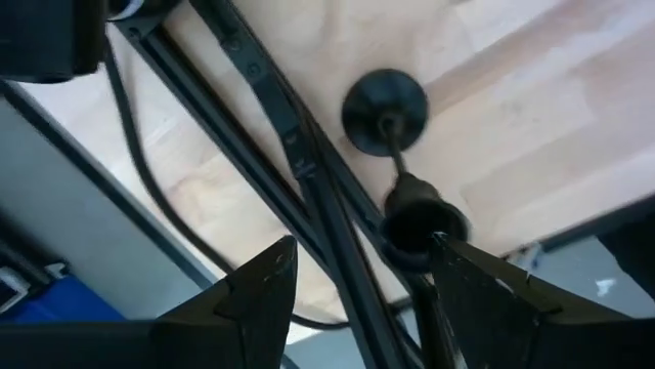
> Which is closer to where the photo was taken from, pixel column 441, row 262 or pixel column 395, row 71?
pixel column 441, row 262
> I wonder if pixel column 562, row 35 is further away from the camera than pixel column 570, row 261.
No
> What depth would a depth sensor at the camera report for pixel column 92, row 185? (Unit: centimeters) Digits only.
125.0
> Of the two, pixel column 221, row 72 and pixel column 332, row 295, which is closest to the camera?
pixel column 221, row 72
